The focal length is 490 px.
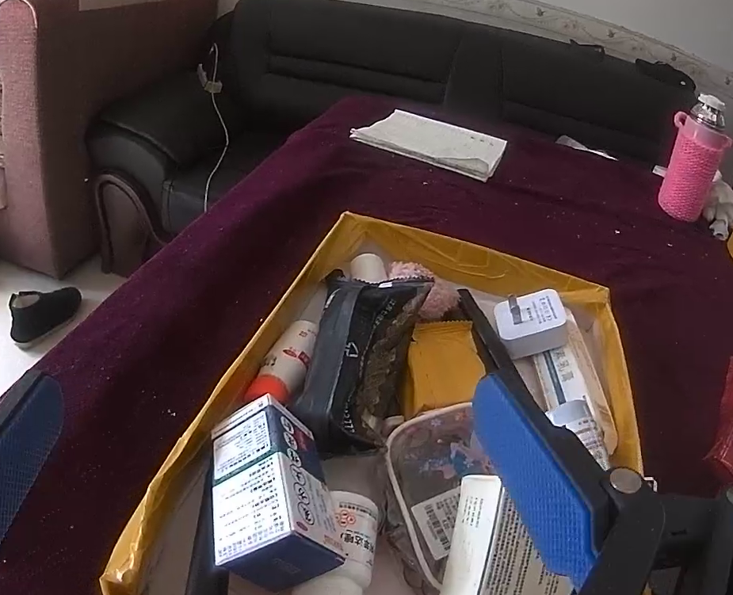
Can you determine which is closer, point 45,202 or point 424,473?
point 424,473

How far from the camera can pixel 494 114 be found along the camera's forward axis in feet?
4.648

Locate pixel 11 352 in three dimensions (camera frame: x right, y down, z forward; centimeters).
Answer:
(-94.4, 18.3, 106.0)

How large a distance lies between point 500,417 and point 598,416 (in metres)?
0.203

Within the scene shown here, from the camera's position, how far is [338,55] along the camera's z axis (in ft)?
4.730

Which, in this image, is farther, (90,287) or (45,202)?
(90,287)

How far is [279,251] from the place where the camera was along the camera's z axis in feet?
1.233

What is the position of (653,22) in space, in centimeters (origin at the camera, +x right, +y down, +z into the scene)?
(113.5, -93.4, 136.5)

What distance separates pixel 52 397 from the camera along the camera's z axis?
0.273ft

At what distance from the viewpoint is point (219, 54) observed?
1438 millimetres

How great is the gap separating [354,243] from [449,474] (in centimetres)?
19.4

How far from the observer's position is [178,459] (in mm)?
181

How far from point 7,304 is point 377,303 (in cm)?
141.2

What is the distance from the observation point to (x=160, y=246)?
1302mm

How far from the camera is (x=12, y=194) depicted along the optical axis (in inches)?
43.52

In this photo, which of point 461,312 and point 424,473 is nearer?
point 424,473

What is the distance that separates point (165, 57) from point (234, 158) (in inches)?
18.27
